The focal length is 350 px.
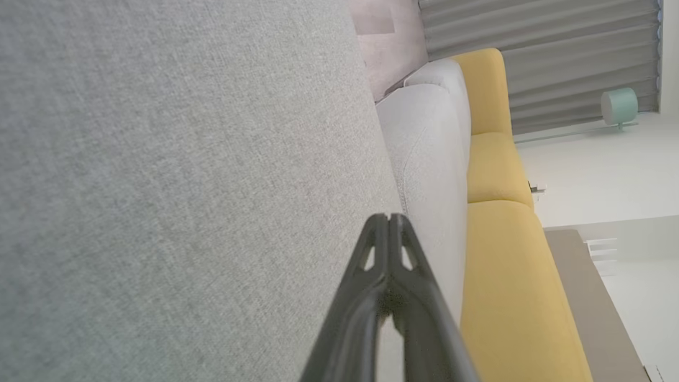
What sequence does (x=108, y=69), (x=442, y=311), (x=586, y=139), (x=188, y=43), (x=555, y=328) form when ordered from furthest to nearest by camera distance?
(x=586, y=139)
(x=555, y=328)
(x=188, y=43)
(x=108, y=69)
(x=442, y=311)

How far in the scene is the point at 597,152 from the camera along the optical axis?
2.542 metres

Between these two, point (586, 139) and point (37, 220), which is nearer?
point (37, 220)

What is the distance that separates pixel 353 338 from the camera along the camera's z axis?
6.4cm

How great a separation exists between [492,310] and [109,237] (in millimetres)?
1097

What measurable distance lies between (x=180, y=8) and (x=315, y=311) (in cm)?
16.4

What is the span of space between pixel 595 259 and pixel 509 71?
2.239 meters

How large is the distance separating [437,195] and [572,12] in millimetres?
3286

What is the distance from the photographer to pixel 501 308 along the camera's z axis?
3.297ft

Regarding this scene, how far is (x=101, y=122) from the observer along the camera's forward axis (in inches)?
4.79

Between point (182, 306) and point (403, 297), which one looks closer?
point (403, 297)

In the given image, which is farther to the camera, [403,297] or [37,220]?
[37,220]

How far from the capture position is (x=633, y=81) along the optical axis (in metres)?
2.960

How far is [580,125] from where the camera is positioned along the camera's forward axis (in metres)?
3.217

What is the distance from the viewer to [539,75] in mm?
3217

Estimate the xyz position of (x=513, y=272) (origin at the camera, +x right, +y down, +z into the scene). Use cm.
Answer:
(60.2, 28.2, 114.0)

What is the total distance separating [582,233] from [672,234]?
0.455 m

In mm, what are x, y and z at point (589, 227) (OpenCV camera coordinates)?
(1366, 200, 1746)

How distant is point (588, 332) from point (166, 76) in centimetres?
152.6

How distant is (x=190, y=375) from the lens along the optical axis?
13.6 centimetres

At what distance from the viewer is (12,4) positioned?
0.104 meters

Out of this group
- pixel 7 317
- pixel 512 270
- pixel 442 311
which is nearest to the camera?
pixel 442 311

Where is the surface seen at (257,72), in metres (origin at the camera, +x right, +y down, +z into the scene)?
(-0.043, -0.063, 0.196)
